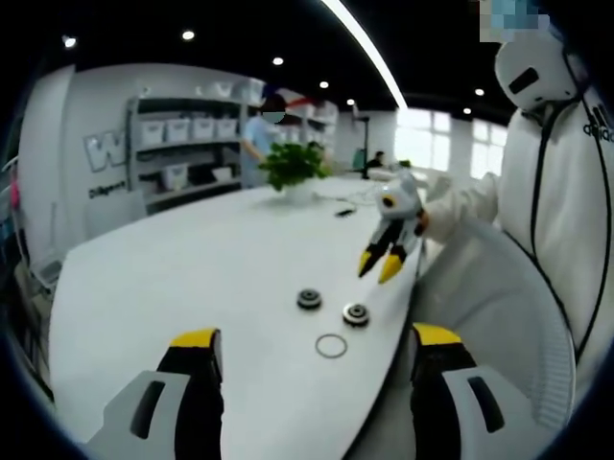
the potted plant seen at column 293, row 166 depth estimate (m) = 0.900
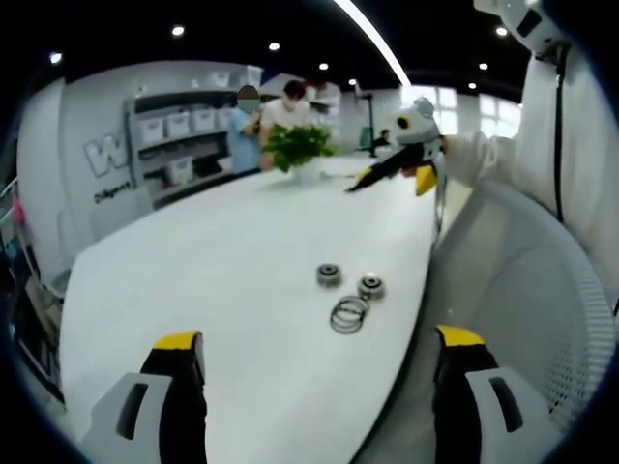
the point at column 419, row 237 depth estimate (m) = 0.439
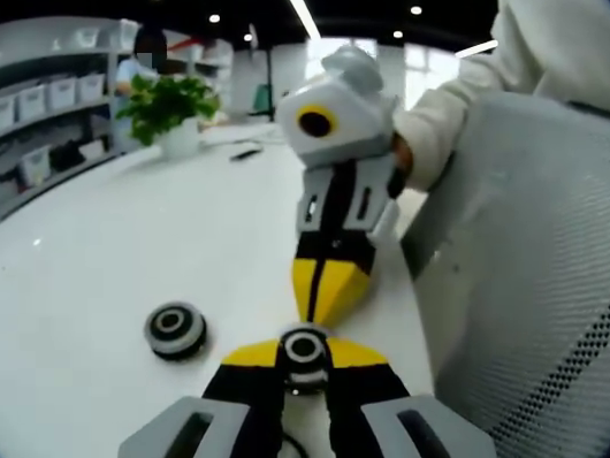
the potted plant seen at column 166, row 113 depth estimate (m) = 0.589
